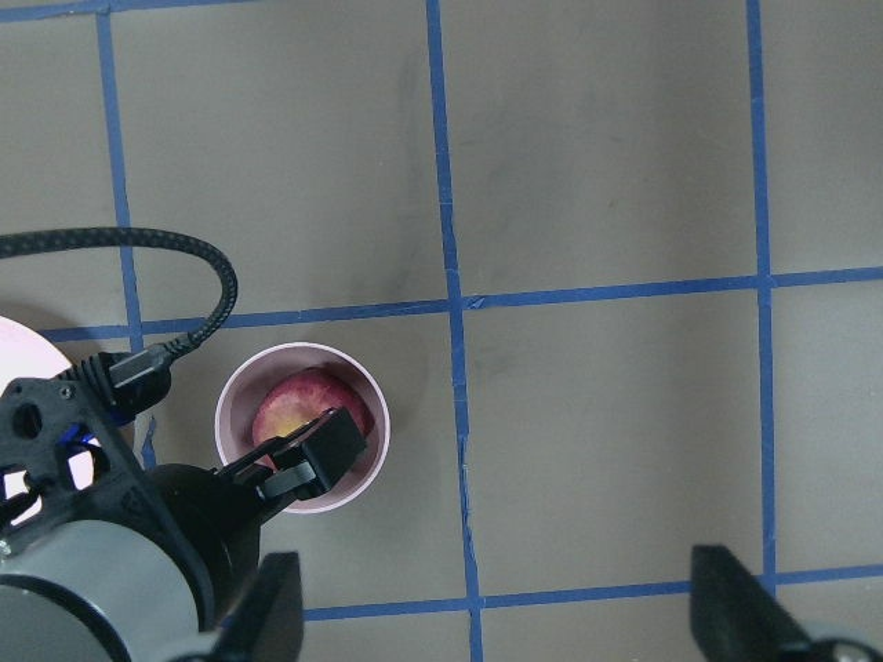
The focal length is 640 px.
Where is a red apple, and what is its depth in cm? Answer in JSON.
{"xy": [311, 392], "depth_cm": 44.8}
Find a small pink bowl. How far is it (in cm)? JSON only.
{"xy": [253, 379], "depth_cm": 46.1}
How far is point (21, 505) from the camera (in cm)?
25.3
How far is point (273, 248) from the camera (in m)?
0.482
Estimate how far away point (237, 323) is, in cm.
48.8
